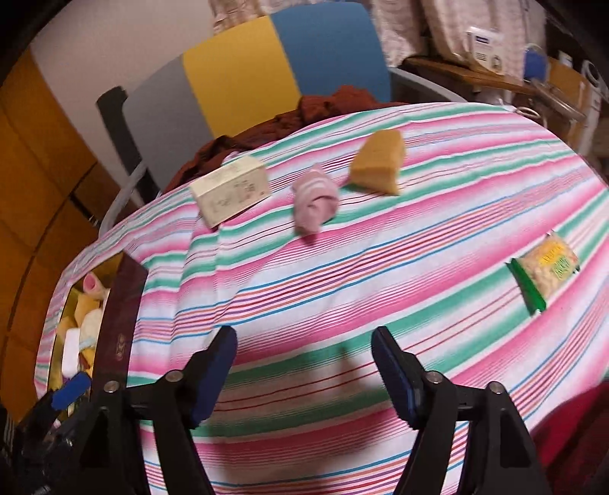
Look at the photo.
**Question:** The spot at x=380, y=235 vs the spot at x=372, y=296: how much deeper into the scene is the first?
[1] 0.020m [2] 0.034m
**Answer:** 2

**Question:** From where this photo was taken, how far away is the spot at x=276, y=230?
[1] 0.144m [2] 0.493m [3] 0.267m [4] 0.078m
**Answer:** 3

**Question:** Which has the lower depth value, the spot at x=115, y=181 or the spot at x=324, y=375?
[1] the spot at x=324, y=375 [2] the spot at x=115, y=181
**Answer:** 1

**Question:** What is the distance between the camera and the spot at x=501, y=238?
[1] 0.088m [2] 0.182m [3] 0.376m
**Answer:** 2

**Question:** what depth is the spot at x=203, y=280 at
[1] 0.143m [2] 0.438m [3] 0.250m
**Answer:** 3

